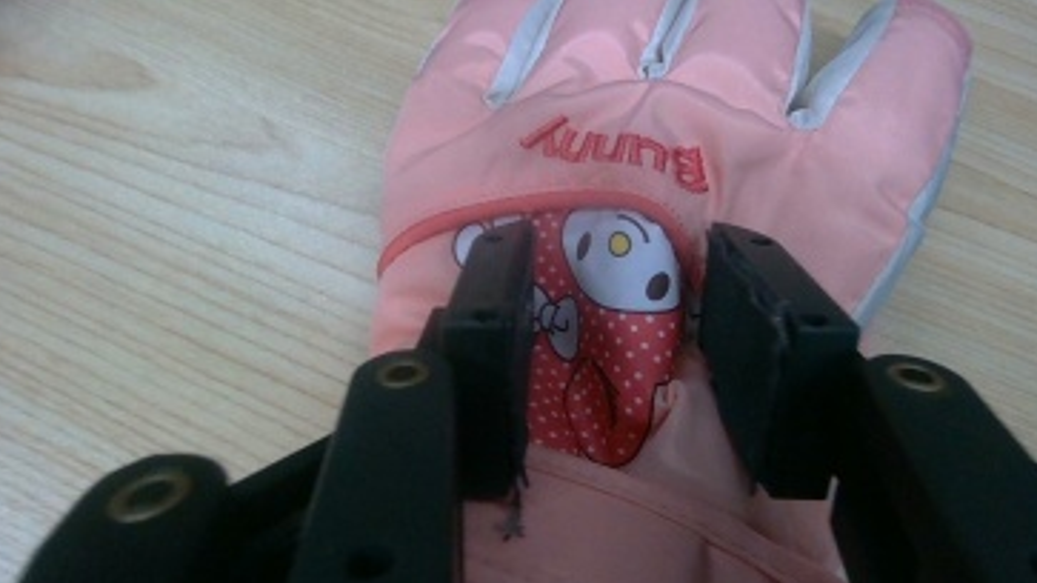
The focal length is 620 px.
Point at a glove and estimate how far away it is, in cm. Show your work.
Position in the image: (615, 118)
Edge pixels: (398, 117), (897, 273)
Size in the image = sqrt((897 - 398)^2 + (273 - 117)^2) = 523 px
Actual size ≈ 9.2 cm
Depth = focal length * actual size / size in the image = 620 * 9.2 / 523 = 10.9 cm
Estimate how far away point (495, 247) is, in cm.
9.1
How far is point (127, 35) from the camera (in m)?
0.15
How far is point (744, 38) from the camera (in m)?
0.12
